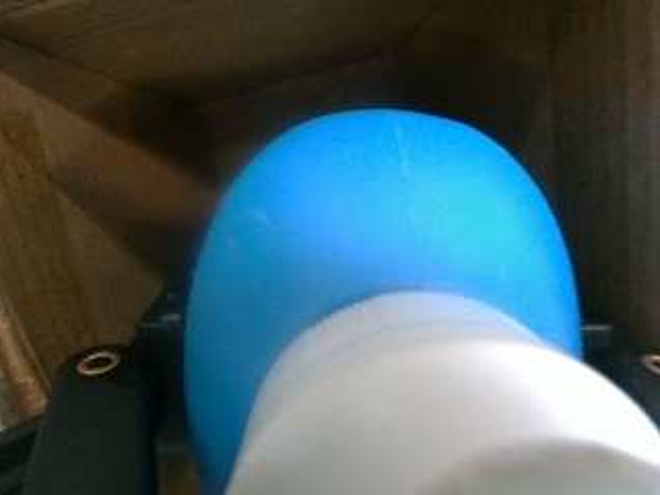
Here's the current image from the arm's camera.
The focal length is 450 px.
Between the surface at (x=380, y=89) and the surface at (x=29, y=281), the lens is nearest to the surface at (x=29, y=281).
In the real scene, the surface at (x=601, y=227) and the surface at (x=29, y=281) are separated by 3.8 inches, point to point.
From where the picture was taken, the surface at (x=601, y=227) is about 3.2 inches away.
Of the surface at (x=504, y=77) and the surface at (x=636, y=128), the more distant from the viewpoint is the surface at (x=504, y=77).
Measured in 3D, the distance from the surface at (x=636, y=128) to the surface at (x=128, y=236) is 4.1 inches.
